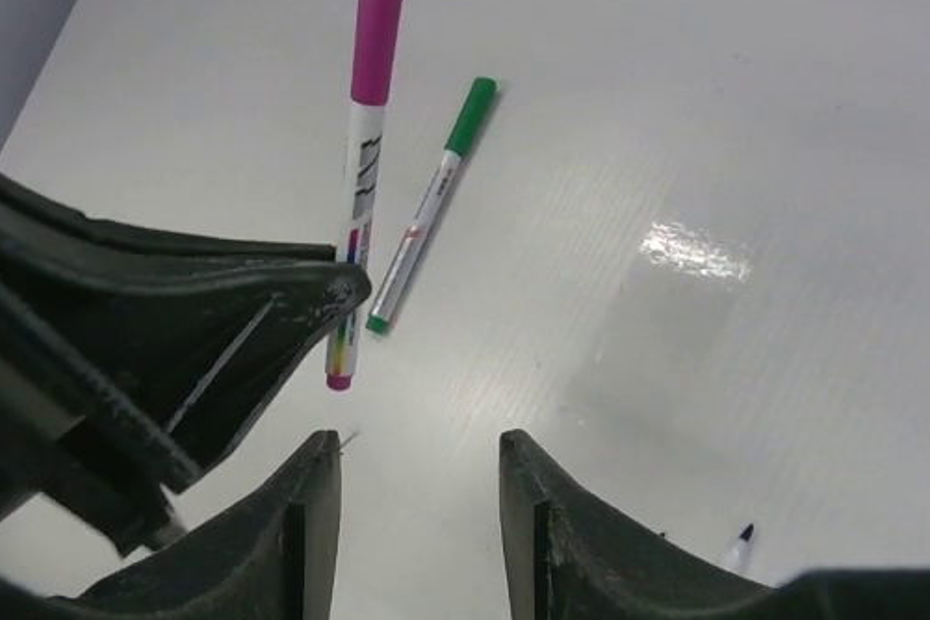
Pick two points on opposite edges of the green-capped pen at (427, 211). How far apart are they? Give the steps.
Physical size: about 14.1 cm
Edge pixels: (373, 331), (489, 78)
Size in pixels = sqrt((489 - 373)^2 + (331 - 78)^2) = 278 px
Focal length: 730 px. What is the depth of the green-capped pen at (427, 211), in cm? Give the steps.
Distance = focal length * physical size / size in pixels = 730 * 14.1 / 278 = 37.0 cm
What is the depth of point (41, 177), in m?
0.565
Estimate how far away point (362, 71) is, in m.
0.199
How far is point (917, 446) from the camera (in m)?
0.255
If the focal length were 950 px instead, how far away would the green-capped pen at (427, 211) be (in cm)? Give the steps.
Distance = focal length * physical size / size in pixels = 950 * 14.1 / 278 = 48.2 cm
